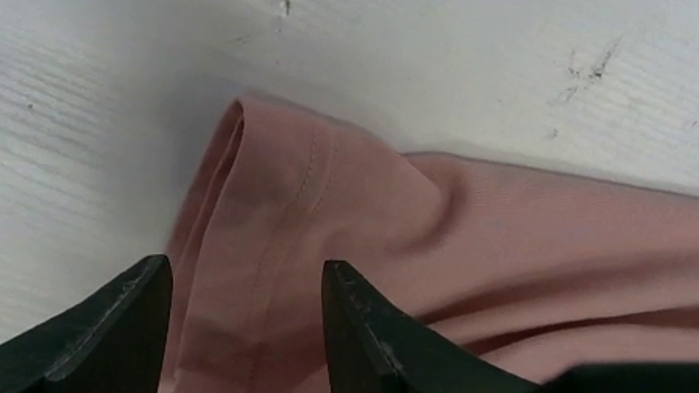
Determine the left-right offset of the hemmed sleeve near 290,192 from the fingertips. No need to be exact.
12 millimeters to the right.

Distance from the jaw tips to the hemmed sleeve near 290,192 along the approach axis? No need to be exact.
Approx. 30 millimeters.

